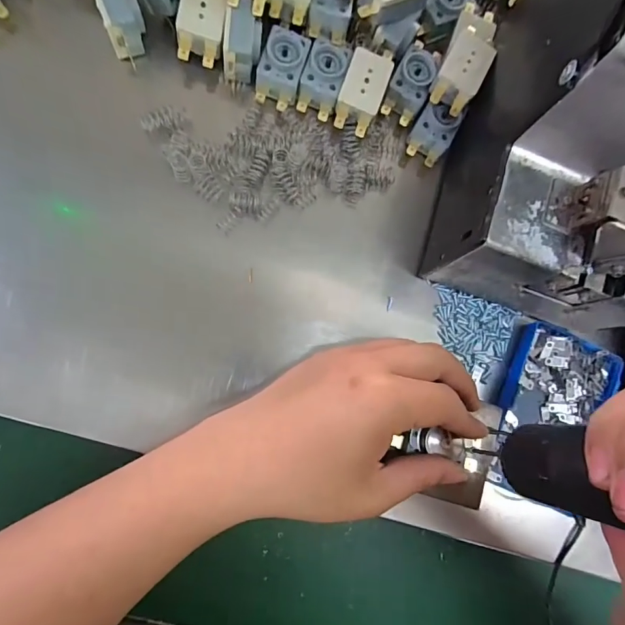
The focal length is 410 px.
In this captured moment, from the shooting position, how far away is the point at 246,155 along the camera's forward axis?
0.268m

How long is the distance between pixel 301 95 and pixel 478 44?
115mm

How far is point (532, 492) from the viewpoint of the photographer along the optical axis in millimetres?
163

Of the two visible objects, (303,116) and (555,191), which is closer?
(555,191)

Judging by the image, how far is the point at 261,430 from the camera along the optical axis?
7.53 inches

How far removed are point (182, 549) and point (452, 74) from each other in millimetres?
309

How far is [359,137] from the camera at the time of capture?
11.04 inches

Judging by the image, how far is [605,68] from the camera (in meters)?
0.165

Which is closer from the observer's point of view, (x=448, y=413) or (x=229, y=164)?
(x=448, y=413)

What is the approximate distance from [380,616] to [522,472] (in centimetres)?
22.4

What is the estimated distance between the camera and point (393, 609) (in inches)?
12.09

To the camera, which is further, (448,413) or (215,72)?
(215,72)

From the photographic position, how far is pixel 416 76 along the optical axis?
0.283 meters

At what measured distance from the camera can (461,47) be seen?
271 millimetres

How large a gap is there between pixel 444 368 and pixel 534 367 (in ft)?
0.339

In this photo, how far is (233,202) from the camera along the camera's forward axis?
10.24 inches

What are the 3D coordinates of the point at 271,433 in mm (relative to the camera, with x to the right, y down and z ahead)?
(-19, 58, 189)

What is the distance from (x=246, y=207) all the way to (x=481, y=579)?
0.324 m

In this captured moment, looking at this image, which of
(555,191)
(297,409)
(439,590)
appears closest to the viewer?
(297,409)

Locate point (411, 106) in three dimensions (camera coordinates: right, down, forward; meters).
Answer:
(0.067, -0.138, 0.288)

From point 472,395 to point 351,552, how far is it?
0.632ft

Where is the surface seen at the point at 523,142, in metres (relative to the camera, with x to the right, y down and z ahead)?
(0.105, -0.083, 0.210)

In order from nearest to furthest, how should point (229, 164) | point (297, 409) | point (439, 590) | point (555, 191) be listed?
1. point (297, 409)
2. point (555, 191)
3. point (229, 164)
4. point (439, 590)
